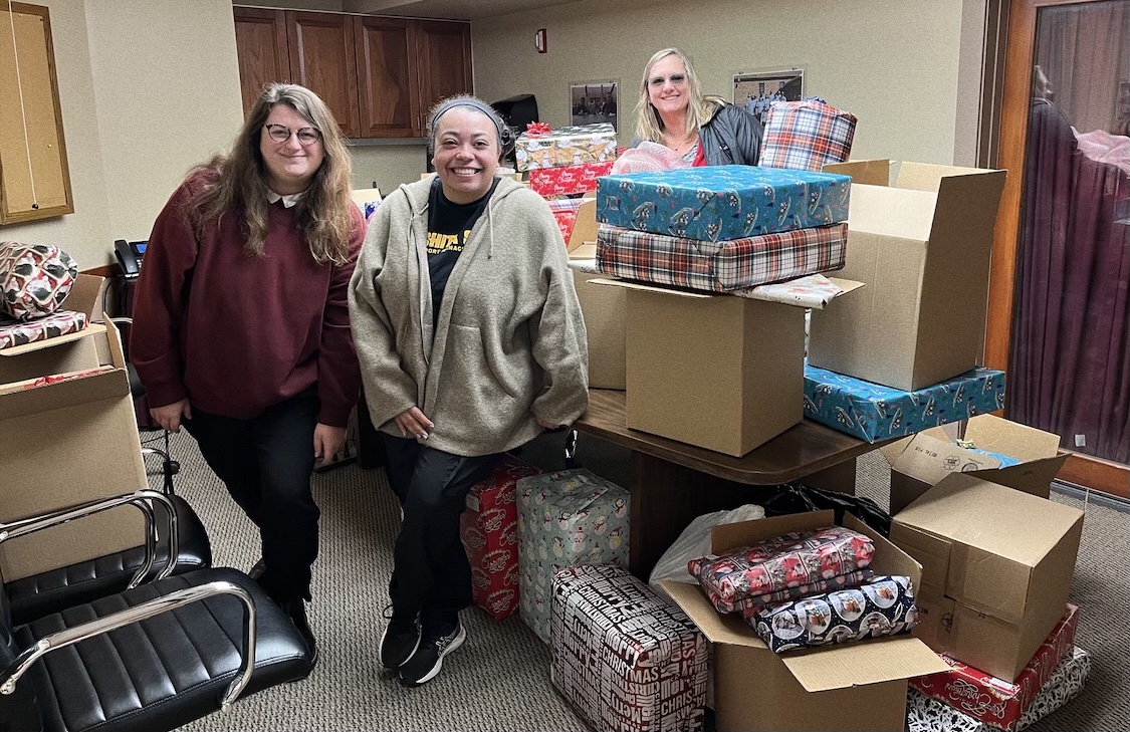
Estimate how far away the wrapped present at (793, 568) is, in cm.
184.7
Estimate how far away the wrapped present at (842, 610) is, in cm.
178.7
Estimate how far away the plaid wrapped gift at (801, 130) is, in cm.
252.9
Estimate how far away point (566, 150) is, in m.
2.873
